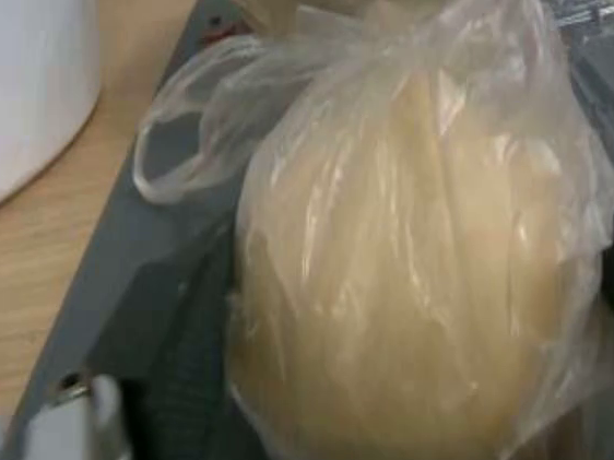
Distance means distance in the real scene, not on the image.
> For the log: distance between the spot at [298, 428] and the spot at [56, 126]? Reply in plain English.
Straight-line distance, the spot at [298, 428] to the spot at [56, 126]: 16.1 centimeters.
> How much distance separates the camera from the spot at [56, 126]? Use a full sentence.
The range from the camera to the spot at [56, 126] is 21.8 centimeters.
> What's the camera depth reading for the spot at [462, 323]? Use a full sentence.
From the viewpoint of this photo, the spot at [462, 323] is 9.2 centimeters away.
> From where this photo was taken, how far away is the spot at [601, 358]? Use a full sentence.
As far as I can tell, the spot at [601, 358] is 10.0 centimeters from the camera.
> Which has the larger depth value, the spot at [138, 55] or the spot at [298, 428]? Use a full sentence.
Between the spot at [138, 55] and the spot at [298, 428], the more distant from the lens is the spot at [138, 55].
> Measured from the camera, is the spot at [85, 245] farther than the spot at [129, 341]? Return a boolean.
True
